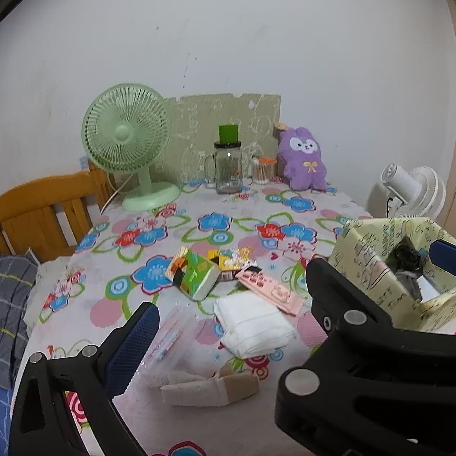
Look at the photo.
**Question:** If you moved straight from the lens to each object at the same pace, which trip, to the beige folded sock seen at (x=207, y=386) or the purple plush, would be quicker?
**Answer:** the beige folded sock

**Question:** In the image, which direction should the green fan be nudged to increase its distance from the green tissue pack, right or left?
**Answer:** left

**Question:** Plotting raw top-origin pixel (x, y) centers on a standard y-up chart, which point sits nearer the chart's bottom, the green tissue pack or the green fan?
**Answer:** the green fan

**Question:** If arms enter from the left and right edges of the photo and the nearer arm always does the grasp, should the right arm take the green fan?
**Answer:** no

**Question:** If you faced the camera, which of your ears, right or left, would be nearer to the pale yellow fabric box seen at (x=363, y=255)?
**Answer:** left

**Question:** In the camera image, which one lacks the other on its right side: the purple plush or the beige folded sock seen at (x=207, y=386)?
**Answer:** the purple plush

